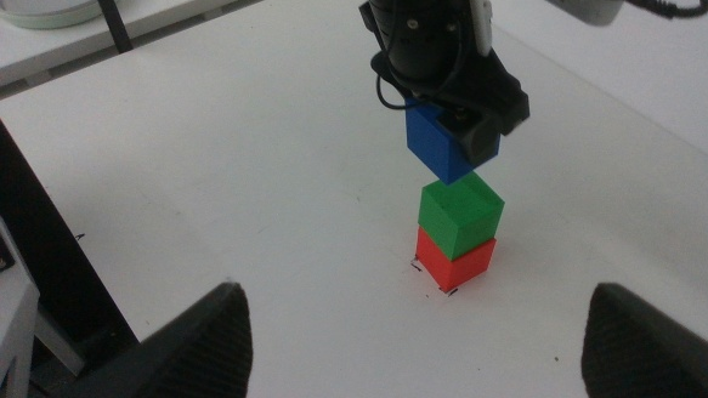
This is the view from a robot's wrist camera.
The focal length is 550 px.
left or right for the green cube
I'd say right.
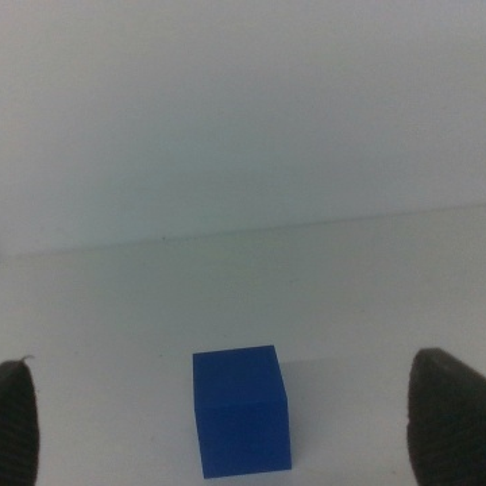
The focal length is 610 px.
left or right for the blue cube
I'd say right.
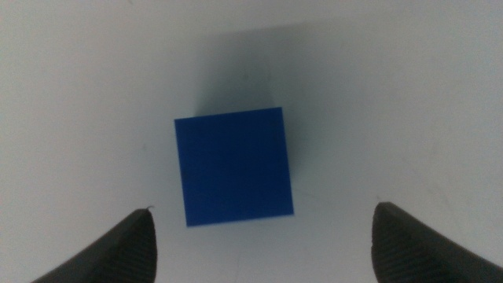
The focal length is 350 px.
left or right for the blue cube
I'd say left.
